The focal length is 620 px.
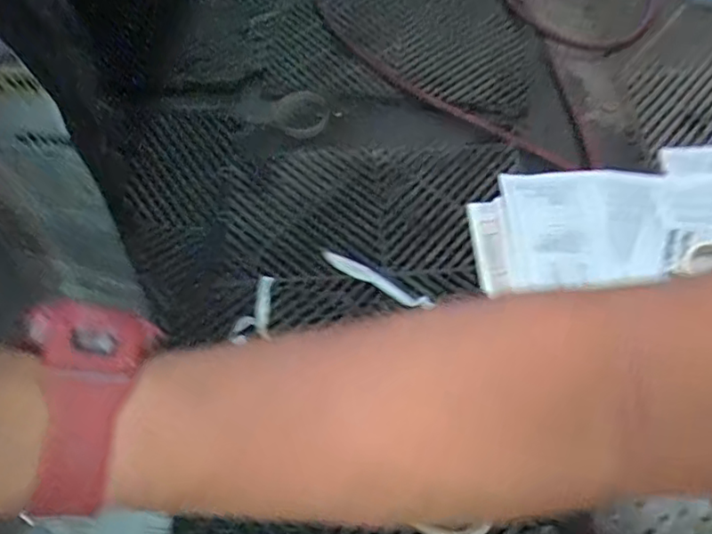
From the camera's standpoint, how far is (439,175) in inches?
32.57

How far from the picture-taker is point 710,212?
0.780m

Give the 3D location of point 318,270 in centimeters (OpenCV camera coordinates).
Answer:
(-4.6, 0.4, 75.1)

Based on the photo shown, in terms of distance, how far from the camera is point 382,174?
83.4 centimetres

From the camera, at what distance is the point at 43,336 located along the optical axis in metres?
0.214

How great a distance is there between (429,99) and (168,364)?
2.436ft

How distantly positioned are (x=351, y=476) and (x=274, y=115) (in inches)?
28.75

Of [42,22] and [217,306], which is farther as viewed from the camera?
[42,22]

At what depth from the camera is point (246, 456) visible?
217 mm

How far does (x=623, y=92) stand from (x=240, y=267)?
2.165 ft

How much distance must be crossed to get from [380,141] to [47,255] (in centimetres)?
56.1

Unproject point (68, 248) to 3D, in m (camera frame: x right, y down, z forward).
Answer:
(-0.159, -0.010, 0.342)

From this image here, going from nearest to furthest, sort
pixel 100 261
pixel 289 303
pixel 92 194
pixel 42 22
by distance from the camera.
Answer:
pixel 92 194, pixel 100 261, pixel 289 303, pixel 42 22

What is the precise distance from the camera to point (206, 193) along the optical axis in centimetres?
80.6

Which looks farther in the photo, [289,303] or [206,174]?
[206,174]

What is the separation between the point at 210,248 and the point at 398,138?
0.295m

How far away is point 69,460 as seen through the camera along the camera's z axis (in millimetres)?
199

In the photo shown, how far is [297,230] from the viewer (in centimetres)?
78.1

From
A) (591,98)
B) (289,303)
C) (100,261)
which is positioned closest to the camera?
(100,261)

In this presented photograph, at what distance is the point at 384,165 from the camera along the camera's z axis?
0.836 m

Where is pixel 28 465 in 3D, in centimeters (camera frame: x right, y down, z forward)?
(-10.4, 6.3, 19.6)

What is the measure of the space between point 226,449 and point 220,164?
2.183 feet

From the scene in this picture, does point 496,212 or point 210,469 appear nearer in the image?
point 210,469
